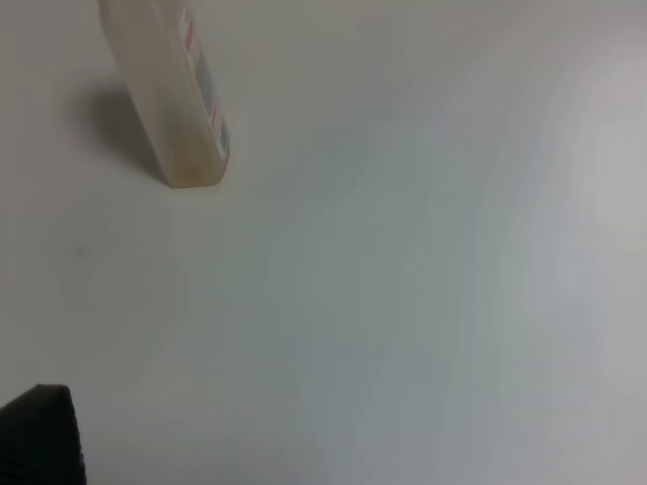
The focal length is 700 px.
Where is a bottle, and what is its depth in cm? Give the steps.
Pixel: (167, 87)
Endpoints: (130, 94), (208, 71)
Span in pixels = √((208 − 130)² + (94 − 71)²) = 81 px
Actual span ≈ 5.5 cm
Distance = focal length × actual span ÷ span in pixels = 700 × 5.5 ÷ 81 = 47.5 cm
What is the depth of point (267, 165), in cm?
53.1
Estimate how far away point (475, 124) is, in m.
0.547
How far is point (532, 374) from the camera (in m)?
0.413
